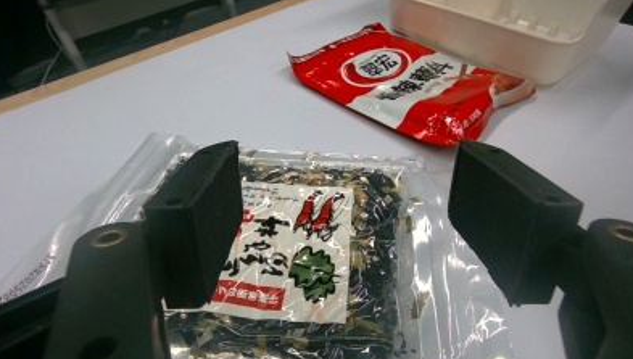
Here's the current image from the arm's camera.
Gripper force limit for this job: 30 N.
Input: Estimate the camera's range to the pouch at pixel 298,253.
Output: 20.9 centimetres
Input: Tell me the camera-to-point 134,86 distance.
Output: 38.3 centimetres
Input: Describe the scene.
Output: Two black gripper fingers are positioned around a clear plastic package of dark, flaky contents with a white label. Behind it, a red and white packet and a white plastic container sit on a white table.
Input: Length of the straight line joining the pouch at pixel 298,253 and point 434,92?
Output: 21.3 centimetres
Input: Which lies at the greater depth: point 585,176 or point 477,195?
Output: point 585,176
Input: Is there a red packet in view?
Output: Yes, a red and white packet is lying on the table.
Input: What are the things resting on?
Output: A white tabletop
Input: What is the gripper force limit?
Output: 30 N
